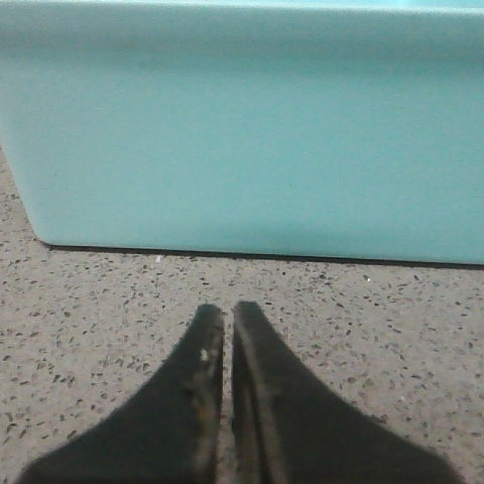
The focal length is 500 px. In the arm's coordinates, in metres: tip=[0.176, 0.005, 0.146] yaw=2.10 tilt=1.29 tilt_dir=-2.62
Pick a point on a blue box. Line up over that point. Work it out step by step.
Blue box: at (286, 131)
Where the gripper would land: (212, 458)
Gap right in the image ≈ 0.020 m
Gap up in the image ≈ 0.081 m
Image right, in the arm's axes = (cos(yaw), sin(yaw)) = (cos(2.10), sin(2.10)) = (-0.505, 0.863)
Image up, in the arm's axes = (-sin(yaw), cos(yaw)) = (-0.863, -0.505)
Move = gap right × image right + gap up × image up = 0.020 × (-0.505, 0.863) + 0.081 × (-0.863, -0.505) = (-0.080, -0.024) m
Goal = tip + move = (0.176, 0.005) + (-0.080, -0.024) = (0.096, -0.019) m
Distance to move = √((-0.080)² + (-0.024)²) = 0.084 m
Lined up already (within 0.02 m)? 0.084 ≥ 0.02, so no
